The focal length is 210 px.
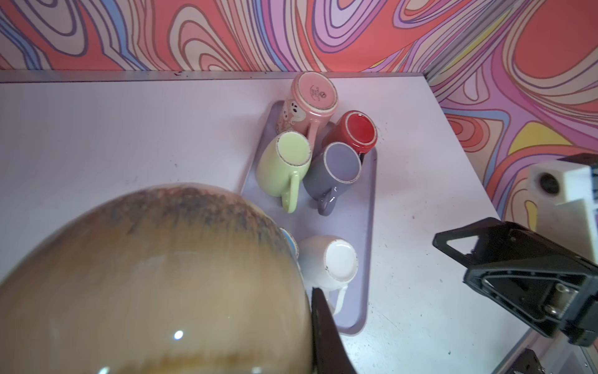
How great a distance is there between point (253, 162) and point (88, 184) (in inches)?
9.43

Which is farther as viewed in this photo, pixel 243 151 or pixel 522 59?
pixel 522 59

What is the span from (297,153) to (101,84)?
13.96 inches

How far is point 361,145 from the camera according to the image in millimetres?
388

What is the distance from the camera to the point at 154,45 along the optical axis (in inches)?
14.69

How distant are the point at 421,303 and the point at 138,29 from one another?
69.8 centimetres

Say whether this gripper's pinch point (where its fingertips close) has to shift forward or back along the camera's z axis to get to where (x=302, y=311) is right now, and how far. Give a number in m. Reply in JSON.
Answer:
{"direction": "back", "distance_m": 0.027}

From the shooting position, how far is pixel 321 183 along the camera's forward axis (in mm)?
365

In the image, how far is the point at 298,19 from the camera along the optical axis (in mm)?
427

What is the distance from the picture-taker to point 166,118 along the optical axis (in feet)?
1.22

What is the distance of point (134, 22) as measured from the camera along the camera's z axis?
1.100 ft

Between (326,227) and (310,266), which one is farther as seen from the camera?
(326,227)

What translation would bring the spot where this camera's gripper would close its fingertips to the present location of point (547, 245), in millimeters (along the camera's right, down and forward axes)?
(236, 4, 105)

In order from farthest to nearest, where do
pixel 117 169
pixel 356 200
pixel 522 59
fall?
1. pixel 522 59
2. pixel 356 200
3. pixel 117 169

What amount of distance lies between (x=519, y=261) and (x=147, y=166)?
47.4 centimetres

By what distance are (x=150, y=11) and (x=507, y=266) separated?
1.805 ft

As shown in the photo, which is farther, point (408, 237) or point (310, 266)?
point (408, 237)

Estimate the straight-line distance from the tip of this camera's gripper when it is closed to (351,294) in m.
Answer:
0.33

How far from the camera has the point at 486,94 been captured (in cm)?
63.0

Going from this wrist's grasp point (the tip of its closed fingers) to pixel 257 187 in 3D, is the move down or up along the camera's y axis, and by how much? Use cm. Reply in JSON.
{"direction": "up", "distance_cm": 4.5}

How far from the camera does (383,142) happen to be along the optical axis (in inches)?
21.24

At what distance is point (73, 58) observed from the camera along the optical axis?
0.35m

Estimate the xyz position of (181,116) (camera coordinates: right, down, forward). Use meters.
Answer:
(-0.218, -0.116, 0.381)

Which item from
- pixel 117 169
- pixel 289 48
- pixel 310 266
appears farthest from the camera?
pixel 289 48

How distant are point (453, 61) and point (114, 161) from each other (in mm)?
937

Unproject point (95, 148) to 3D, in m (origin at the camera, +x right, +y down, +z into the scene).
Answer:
(-0.314, -0.051, 0.319)

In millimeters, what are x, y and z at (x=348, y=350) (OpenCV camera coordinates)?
(79, 259, 349)
